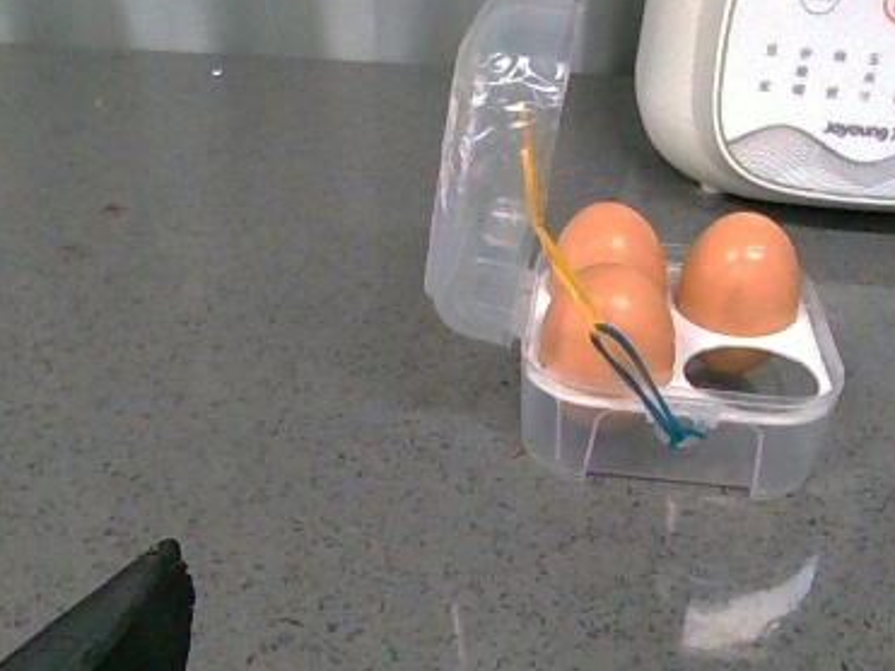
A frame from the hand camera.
the smooth orange-brown egg located at x=606, y=235 approach-axis distance ahead of gripper: 227 mm
left/right shift for the smooth orange-brown egg located at x=606, y=235: Right 28 mm
